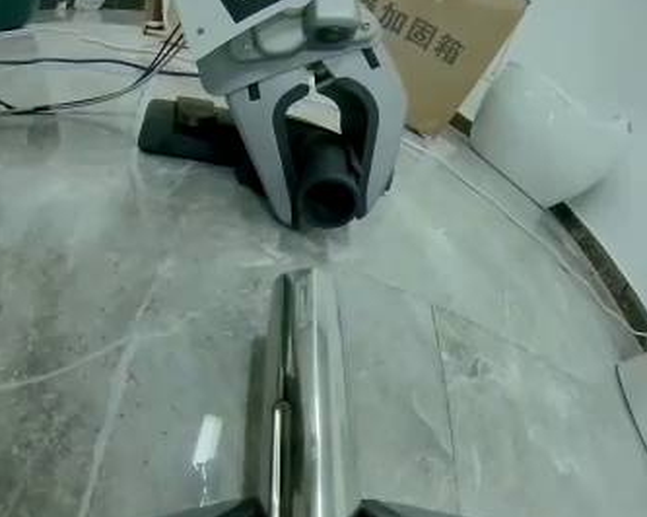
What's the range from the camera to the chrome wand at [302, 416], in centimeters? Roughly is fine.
Somewhere near 10 centimeters.

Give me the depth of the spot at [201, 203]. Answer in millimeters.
Somewhere near 213 millimeters.

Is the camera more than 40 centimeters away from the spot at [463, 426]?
no

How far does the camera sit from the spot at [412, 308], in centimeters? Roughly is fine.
It's about 22 centimeters away.

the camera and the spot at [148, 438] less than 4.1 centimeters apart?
no

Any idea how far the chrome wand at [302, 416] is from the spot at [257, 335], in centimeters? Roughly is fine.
Just about 6 centimeters.

